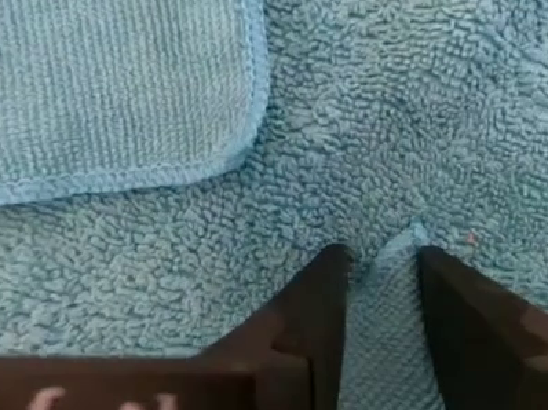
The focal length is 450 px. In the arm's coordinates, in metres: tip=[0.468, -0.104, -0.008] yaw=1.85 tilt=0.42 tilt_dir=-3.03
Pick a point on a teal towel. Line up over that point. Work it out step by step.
Teal towel: pixel (80, 72)
Where the gripper would land: (373, 278)
Offset right in the picture ≈ -0.069 m
Offset up in the picture ≈ 0.048 m
Picture right, in the arm's axes = (cos(yaw), sin(yaw)) = (cos(1.85), sin(1.85)) = (-0.276, 0.961)
Picture up, in the arm's axes = (-sin(yaw), cos(yaw)) = (-0.961, -0.276)
Move = offset right × picture right + offset up × picture up = -0.069 × (-0.276, 0.961) + 0.048 × (-0.961, -0.276) = (-0.027, -0.080) m
Target = tip + move = (0.468, -0.104) + (-0.027, -0.080) = (0.441, -0.184) m
Distance to move = √((-0.027)² + (-0.080)²) = 0.084 m
Already lined up (within 0.02 m)? 0.084 ≥ 0.02, so no
